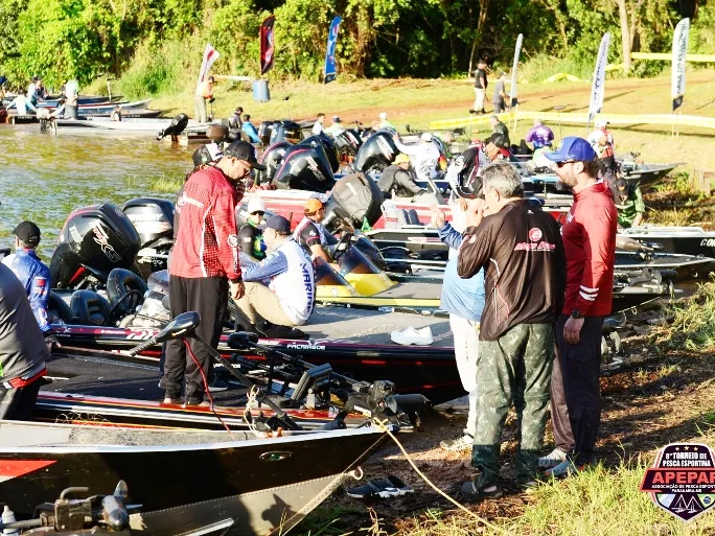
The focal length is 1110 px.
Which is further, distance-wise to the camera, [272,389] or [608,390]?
[608,390]

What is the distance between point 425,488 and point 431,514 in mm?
634

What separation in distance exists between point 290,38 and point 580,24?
11.0 m

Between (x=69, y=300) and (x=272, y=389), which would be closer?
(x=272, y=389)

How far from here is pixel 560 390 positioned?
7045 millimetres

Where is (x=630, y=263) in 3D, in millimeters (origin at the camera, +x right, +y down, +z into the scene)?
(3422, -52, 13945)

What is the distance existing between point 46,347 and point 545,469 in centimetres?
322

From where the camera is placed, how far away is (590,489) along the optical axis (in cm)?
655

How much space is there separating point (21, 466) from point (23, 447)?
109 millimetres

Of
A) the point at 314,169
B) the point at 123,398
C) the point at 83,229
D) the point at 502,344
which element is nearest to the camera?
the point at 502,344

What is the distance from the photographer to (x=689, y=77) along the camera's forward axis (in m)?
32.9

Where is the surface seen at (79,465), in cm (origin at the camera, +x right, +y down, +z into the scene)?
(-155, 110, 617)

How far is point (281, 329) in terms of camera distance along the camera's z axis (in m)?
9.47

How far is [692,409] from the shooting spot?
8566mm

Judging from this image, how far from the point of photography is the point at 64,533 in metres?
5.03

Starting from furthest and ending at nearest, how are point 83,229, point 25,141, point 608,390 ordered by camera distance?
point 25,141
point 83,229
point 608,390

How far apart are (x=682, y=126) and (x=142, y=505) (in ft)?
74.0

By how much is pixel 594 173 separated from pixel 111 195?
58.2 feet

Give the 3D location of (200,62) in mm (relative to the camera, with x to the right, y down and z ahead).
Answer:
(-6303, -8251, 44389)

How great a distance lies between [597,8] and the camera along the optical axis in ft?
136

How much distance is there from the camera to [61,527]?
16.6 ft

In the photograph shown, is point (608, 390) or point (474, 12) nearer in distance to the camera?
point (608, 390)

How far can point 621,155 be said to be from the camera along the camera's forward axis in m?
23.7
